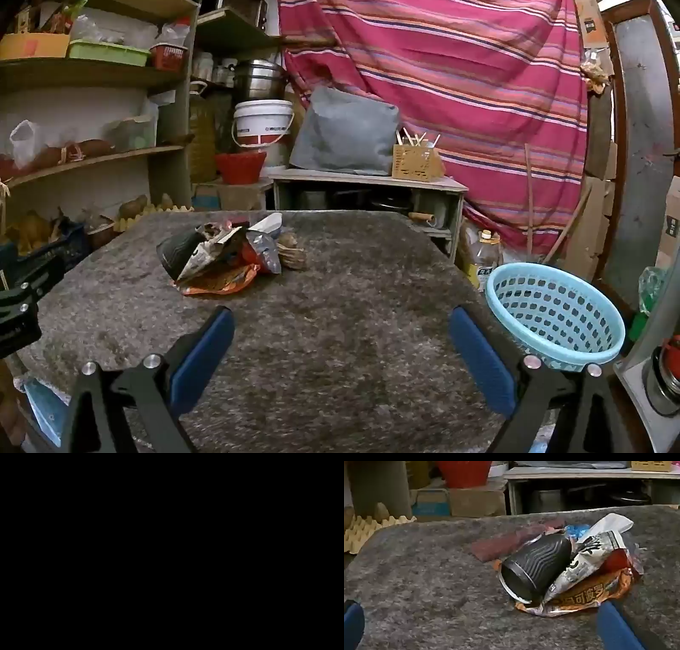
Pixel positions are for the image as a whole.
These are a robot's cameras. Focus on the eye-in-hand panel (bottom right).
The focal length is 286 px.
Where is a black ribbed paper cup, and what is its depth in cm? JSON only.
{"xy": [537, 568], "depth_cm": 29.9}
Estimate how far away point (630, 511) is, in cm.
61.6
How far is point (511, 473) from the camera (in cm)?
103.9
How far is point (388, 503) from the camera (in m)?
1.026
